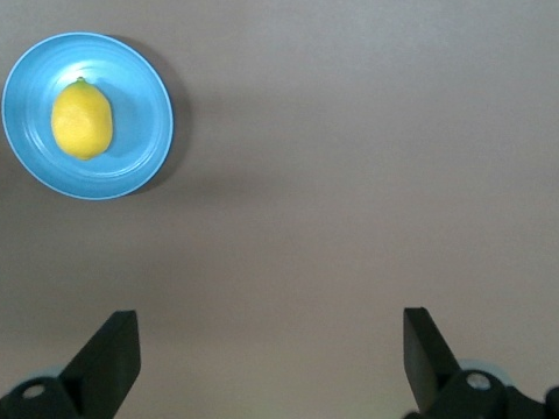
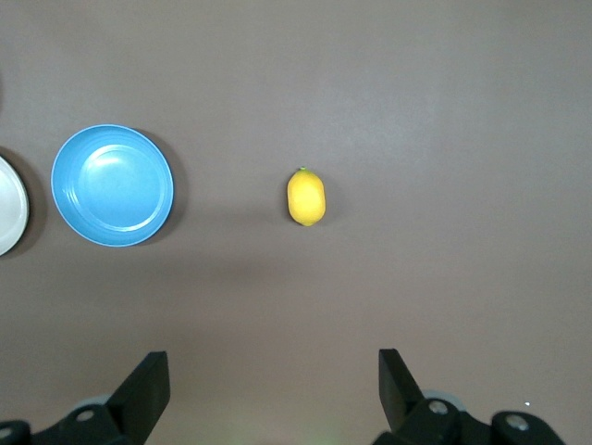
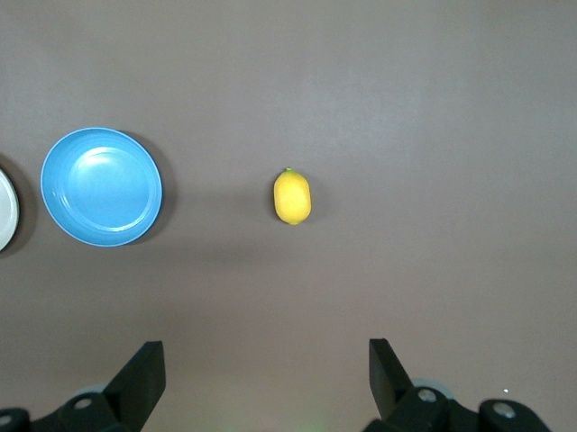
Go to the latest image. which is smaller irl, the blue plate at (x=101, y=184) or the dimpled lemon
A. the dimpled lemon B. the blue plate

A

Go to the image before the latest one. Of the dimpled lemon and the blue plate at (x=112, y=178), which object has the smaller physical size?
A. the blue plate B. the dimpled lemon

B

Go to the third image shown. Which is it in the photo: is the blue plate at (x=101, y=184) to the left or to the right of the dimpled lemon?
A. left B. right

A

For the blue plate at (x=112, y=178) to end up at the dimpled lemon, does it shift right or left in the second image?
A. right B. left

A

